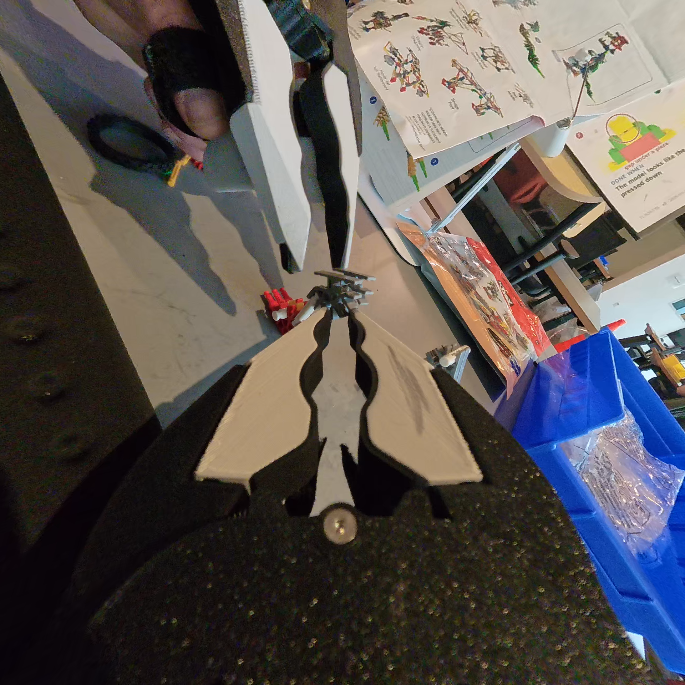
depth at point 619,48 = 27.0 centimetres
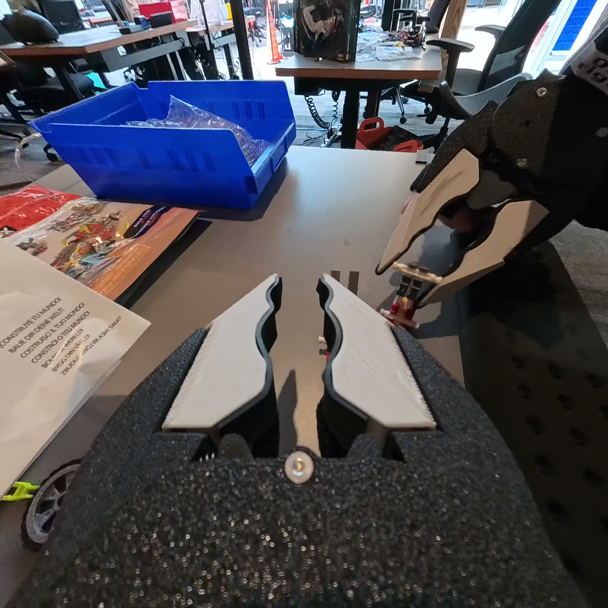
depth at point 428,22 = 218.1 centimetres
